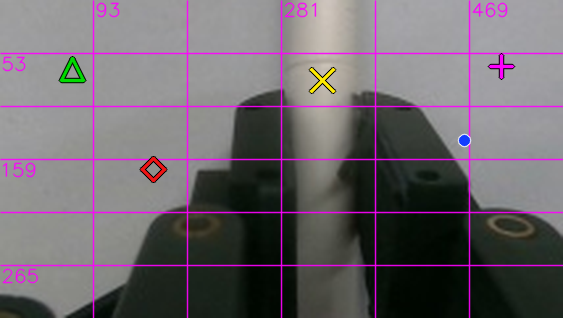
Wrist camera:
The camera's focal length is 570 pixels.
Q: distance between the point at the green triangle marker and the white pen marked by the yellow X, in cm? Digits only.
4.7

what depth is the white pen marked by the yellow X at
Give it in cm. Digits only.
9.6

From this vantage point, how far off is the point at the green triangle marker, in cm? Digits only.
10.8

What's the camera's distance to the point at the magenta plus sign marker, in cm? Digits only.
11.0

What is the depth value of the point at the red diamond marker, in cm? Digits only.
10.7

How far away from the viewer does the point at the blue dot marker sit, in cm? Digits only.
10.9

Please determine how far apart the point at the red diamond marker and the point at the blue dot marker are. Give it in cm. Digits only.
5.9

